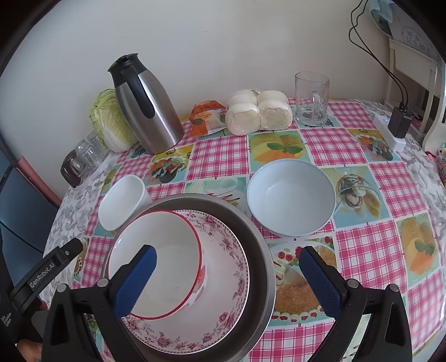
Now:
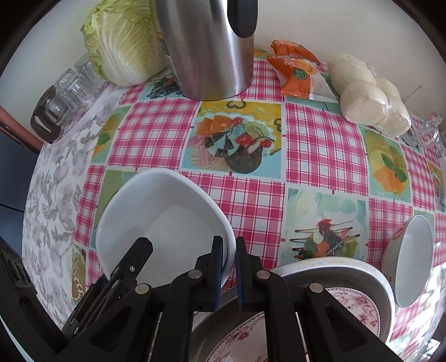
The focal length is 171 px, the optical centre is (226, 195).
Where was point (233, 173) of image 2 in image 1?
[162, 184]
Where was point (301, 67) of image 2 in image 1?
[201, 116]
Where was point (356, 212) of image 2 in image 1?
[236, 185]
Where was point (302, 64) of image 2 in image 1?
[203, 115]
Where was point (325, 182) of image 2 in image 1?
[210, 175]
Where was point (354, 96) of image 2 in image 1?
[228, 117]
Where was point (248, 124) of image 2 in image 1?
[173, 160]
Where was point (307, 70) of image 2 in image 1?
[204, 117]
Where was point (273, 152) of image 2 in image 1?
[182, 169]
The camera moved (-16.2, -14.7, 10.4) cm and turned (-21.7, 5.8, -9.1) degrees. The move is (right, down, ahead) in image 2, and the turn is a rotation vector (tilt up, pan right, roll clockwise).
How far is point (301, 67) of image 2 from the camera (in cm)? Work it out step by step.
Same point in image 1: (201, 116)
Lens distortion: too large to triangulate
Depth ≈ 17.5 cm
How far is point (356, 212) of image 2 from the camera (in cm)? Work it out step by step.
Same point in image 1: (236, 185)
Lens distortion: too large to triangulate
Depth ≈ 16.6 cm
